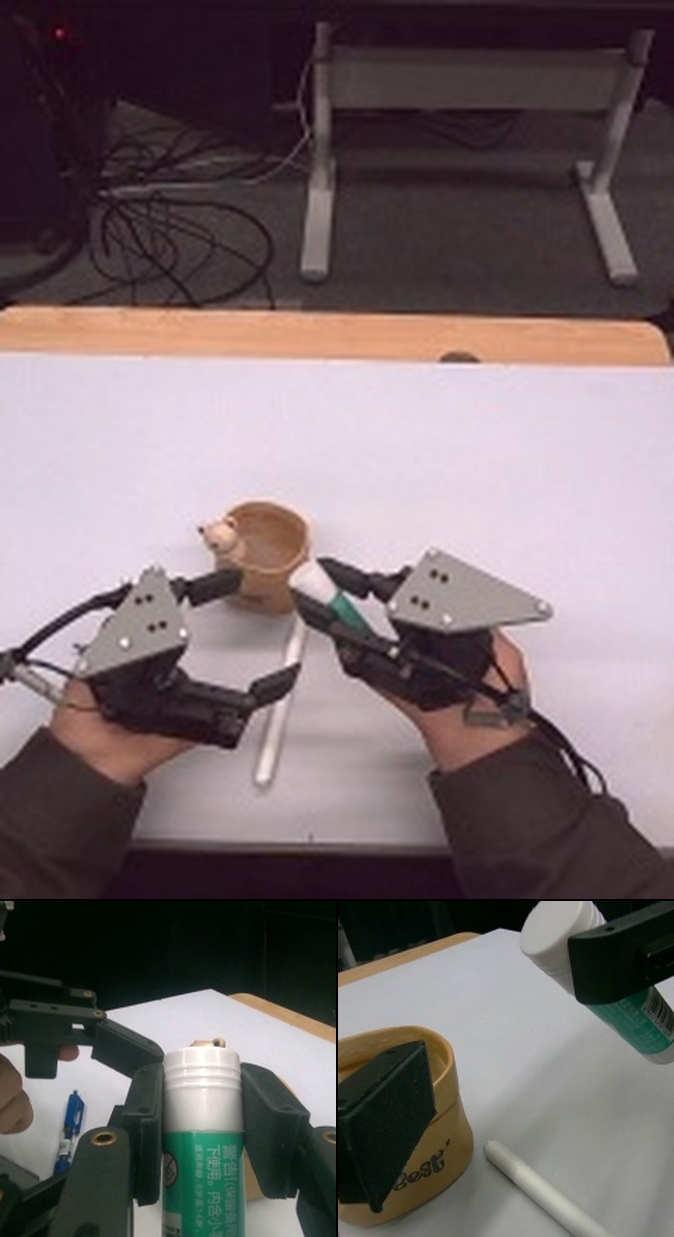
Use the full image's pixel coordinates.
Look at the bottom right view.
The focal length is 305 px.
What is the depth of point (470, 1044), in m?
0.295
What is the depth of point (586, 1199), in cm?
17.5
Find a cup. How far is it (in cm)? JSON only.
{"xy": [436, 1156], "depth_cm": 15.4}
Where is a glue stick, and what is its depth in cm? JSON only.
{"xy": [646, 1017], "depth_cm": 12.5}
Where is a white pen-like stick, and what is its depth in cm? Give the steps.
Location: (541, 1195)
Edge pixels: (537, 1204), (551, 1186)
Span in the image = √((551 - 537)² + (1204 - 1186)²) = 23 px
Real span ≈ 1.2 cm
Depth = focal length × real span / span in the image = 305 × 1.2 / 23 = 15.9 cm
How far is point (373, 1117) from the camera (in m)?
0.066
